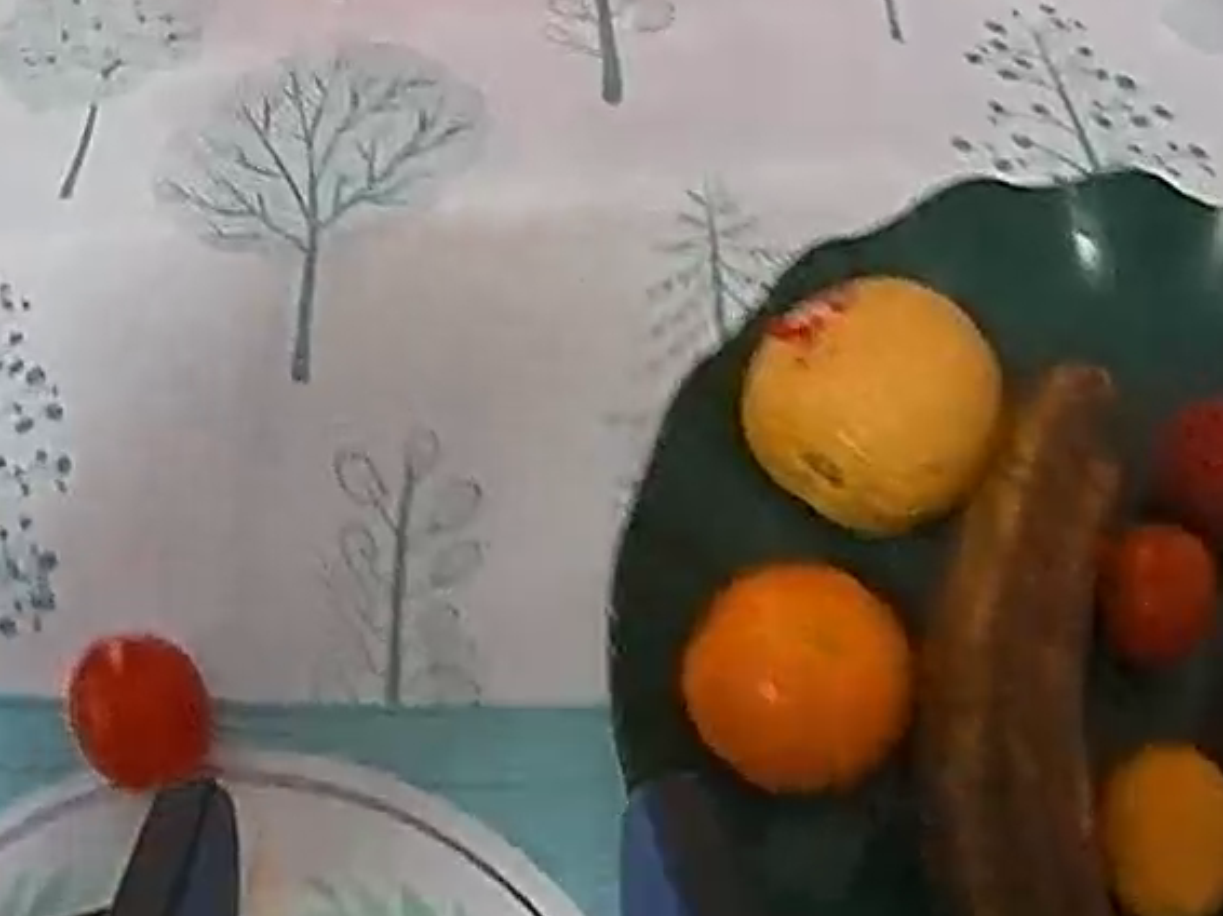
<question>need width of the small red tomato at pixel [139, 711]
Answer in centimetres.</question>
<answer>3.2 cm</answer>
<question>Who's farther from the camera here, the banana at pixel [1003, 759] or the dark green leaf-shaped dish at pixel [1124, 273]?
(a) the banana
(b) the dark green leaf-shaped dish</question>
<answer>b</answer>
